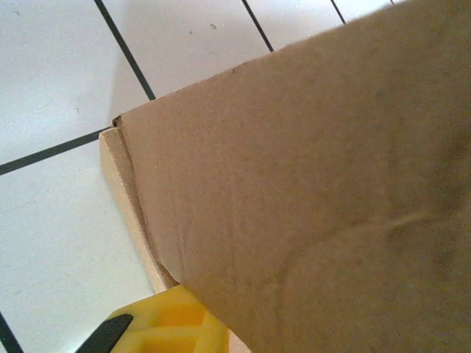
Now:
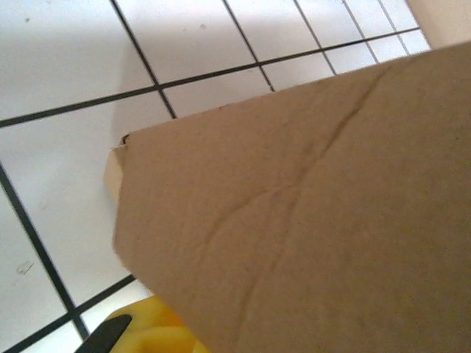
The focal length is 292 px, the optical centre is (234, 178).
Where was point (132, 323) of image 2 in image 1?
on the gripper
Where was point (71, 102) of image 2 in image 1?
[48, 145]
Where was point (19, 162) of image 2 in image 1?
out of view
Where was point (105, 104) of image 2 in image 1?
[93, 142]
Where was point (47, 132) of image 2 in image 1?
[19, 189]
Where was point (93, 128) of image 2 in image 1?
[78, 176]
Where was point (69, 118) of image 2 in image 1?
[47, 167]
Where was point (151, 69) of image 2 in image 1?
[150, 89]
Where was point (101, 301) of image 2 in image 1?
out of view
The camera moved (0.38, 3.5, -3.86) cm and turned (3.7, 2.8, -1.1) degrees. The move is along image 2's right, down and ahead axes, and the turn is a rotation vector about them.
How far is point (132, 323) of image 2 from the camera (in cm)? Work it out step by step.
Match in image 1: it moves with the camera, so can't triangulate
Depth by eye ≈ 6.1 cm
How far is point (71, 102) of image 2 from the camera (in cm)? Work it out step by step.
Match in image 1: (48, 145)
Lens distortion: small
With the camera's turn undone = (48, 145) rotated by (-3.7, -2.8, 1.1) degrees = (29, 159)
Shift in y = 159 − 102 = 57 px
Pixels from centre = 159 − 178 = -19 px
Depth = (focal length × move down − pixels from centre × move ahead) ÷ shift = (292 × 3.5 − (-19) × (-3.86)) ÷ 57 = (1022 − 73.34) ÷ 57 = 948.66 ÷ 57 = 16.6 cm
